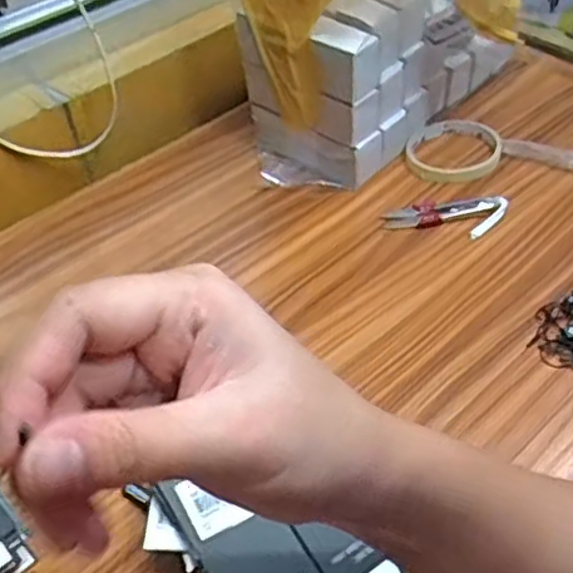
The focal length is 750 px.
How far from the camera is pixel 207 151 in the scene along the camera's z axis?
726 mm

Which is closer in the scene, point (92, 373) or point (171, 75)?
point (92, 373)

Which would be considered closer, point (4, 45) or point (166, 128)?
point (4, 45)

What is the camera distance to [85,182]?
2.371 feet

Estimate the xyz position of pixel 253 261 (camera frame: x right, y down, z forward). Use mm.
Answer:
(-26, -20, 621)

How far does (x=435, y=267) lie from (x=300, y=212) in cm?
13.2

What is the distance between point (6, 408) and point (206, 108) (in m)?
0.638

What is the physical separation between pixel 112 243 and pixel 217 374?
1.549ft

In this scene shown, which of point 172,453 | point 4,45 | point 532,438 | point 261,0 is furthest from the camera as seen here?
point 4,45

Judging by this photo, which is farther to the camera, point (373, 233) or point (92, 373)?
point (373, 233)

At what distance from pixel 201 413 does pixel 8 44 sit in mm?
582

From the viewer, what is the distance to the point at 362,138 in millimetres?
646

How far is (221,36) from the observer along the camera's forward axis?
0.731 m

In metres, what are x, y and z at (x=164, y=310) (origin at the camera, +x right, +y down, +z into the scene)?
(-0.031, 0.006, 0.192)

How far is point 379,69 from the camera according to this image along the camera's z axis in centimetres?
62.5

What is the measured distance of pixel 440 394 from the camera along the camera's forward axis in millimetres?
503

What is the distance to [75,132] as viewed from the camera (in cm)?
69.2

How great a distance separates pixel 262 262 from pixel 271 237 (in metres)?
0.029

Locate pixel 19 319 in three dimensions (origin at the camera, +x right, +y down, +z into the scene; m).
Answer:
(-0.208, 0.026, 0.598)

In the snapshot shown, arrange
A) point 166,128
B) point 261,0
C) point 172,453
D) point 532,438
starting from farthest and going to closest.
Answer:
point 166,128 → point 261,0 → point 532,438 → point 172,453

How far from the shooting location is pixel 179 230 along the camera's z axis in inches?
26.02

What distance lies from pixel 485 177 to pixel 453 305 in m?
0.163

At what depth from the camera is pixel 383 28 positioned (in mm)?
618
